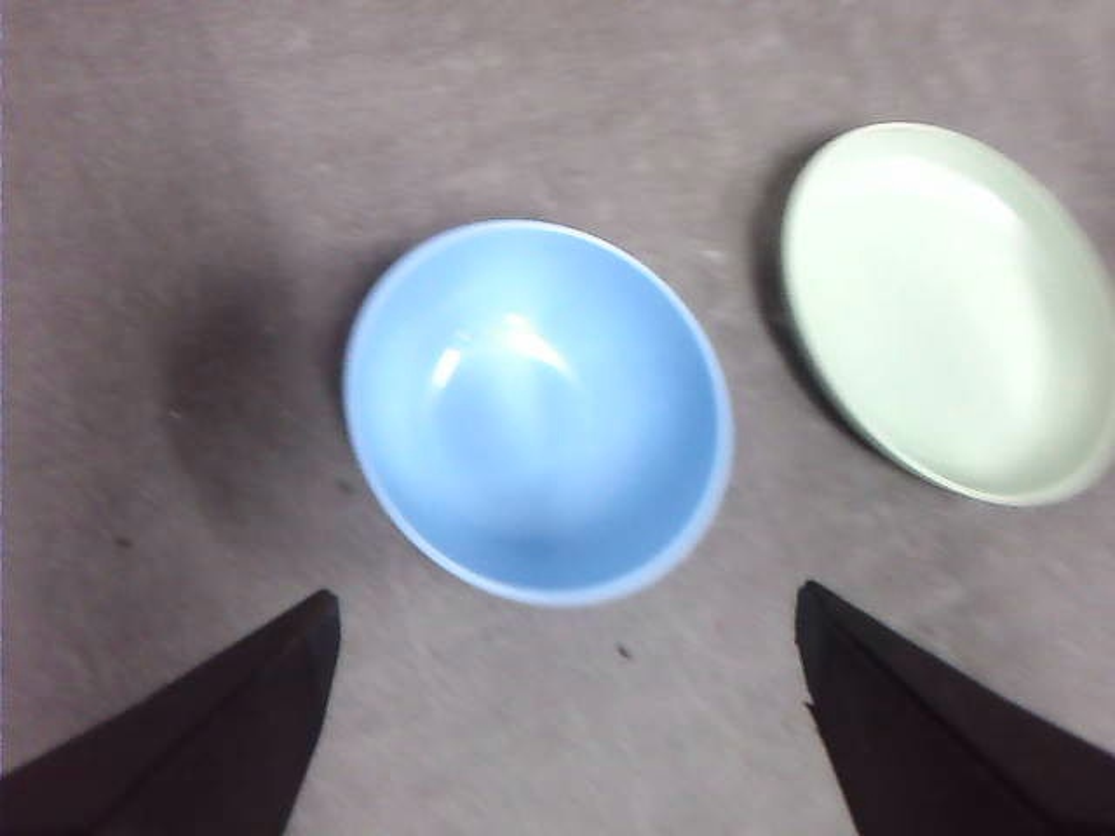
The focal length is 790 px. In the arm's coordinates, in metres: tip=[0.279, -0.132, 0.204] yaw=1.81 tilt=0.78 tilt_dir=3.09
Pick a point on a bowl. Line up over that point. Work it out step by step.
Bowl: at (537, 410)
Where the gripper would land: (439, 684)
Offset right in the picture ≈ 0.033 m
Offset up in the picture ≈ 0.106 m
Picture right, in the arm's axes = (cos(yaw), sin(yaw)) = (cos(1.81), sin(1.81)) = (-0.237, 0.972)
Picture up, in the arm's axes = (-sin(yaw), cos(yaw)) = (-0.972, -0.237)
Move = offset right · picture right + offset up · picture up = 0.033 · (-0.237, 0.972) + 0.106 · (-0.972, -0.237) = (-0.111, 0.007) m
New position = tip + move = (0.279, -0.132) + (-0.111, 0.007) = (0.168, -0.125) m
Distance to move = √((-0.111)² + 0.007²) = 0.111 m
Already lined up (within 0.02 m)? 0.111 ≥ 0.02, so no
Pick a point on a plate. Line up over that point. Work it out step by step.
Plate: at (950, 305)
Where the gripper would land: (439, 684)
Offset right in the picture ≈ 0.257 m
Offset up in the picture ≈ 0.192 m
Picture right, in the arm's axes = (cos(yaw), sin(yaw)) = (cos(1.81), sin(1.81)) = (-0.237, 0.972)
Picture up, in the arm's axes = (-sin(yaw), cos(yaw)) = (-0.972, -0.237)
Move = offset right · picture right + offset up · picture up = 0.257 · (-0.237, 0.972) + 0.192 · (-0.972, -0.237) = (-0.248, 0.204) m
New position = tip + move = (0.279, -0.132) + (-0.248, 0.204) = (0.031, 0.072) m
Distance to move = √((-0.248)² + 0.204²) = 0.321 m
Already lined up (within 0.02 m)? 0.321 ≥ 0.02, so no
